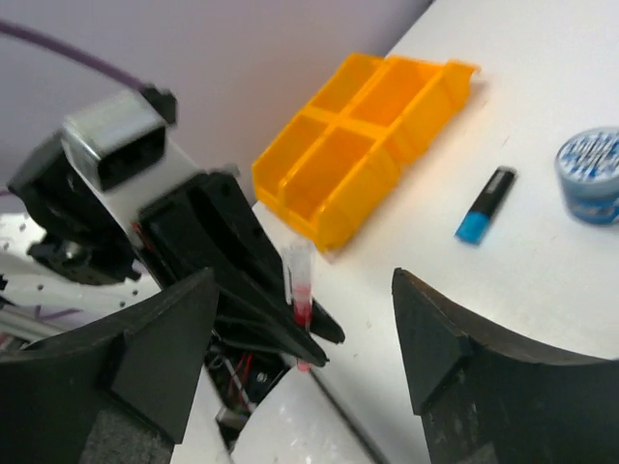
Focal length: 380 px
Pixel (x=338, y=300) appears at a camera distance of 51.1cm.
The distance between the camera and pixel (x=484, y=273) comes out to 41.3cm.
Comparing how far pixel (x=327, y=211) and pixel (x=466, y=355) are from the camera, the nearer is pixel (x=466, y=355).
